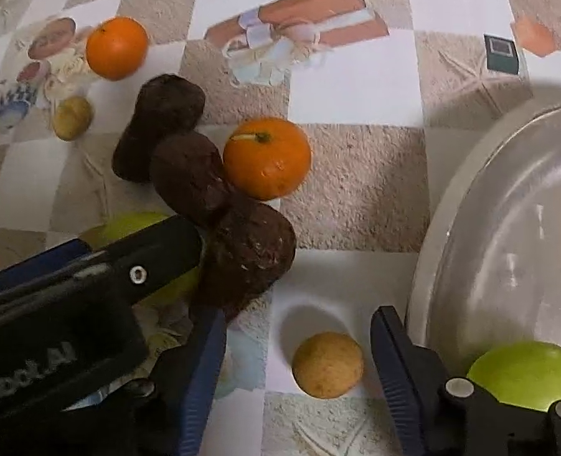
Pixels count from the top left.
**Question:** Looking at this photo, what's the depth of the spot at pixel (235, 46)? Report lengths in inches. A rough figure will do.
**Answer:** About 8 inches

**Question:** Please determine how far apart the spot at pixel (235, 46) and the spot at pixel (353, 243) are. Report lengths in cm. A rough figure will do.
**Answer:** About 13 centimetres

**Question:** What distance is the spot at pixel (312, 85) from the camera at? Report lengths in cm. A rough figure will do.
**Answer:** About 18 centimetres

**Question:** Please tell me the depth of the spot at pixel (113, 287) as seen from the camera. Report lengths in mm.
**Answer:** About 68 millimetres

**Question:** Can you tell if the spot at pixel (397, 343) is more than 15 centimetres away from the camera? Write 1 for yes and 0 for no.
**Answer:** 0

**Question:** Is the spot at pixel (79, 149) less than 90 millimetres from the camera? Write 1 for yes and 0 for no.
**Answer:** 0

